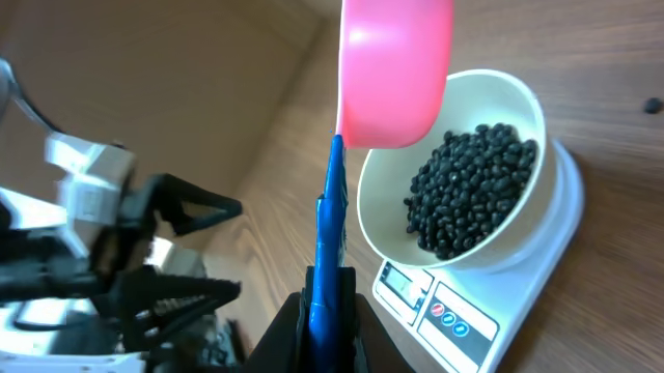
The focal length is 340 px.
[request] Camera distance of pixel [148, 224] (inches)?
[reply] I'd say 11.2 inches.
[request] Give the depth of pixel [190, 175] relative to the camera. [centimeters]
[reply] Maybe 93.9 centimeters.
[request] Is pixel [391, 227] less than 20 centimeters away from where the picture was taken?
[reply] no
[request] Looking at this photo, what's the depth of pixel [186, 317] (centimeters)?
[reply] Around 24.0 centimeters.
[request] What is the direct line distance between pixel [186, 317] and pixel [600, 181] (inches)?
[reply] Straight line: 12.9 inches.
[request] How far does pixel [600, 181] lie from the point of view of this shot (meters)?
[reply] About 0.259 meters from the camera.
